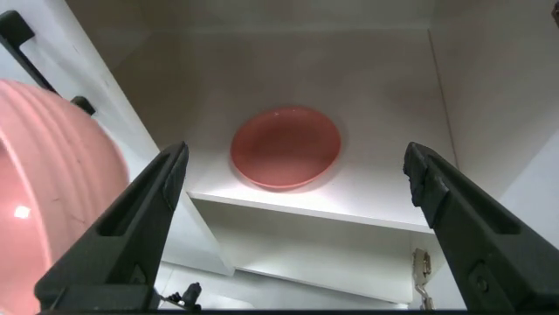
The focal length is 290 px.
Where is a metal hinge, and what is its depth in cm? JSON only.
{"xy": [422, 259], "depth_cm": 46.3}
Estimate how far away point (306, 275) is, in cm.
58.1
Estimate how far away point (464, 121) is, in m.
0.359
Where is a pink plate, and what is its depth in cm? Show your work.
Pixel: (286, 144)
Opposite edges: (233, 162), (338, 132)
Size in the image = sqrt((338 - 233)^2 + (162 - 132)^2) = 109 px
Real size ≈ 15.7 cm
Depth = focal length * real size / size in the image = 290 * 15.7 / 109 = 41.8 cm
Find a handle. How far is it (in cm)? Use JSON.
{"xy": [16, 33], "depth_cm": 21.5}
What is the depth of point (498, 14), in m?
0.296
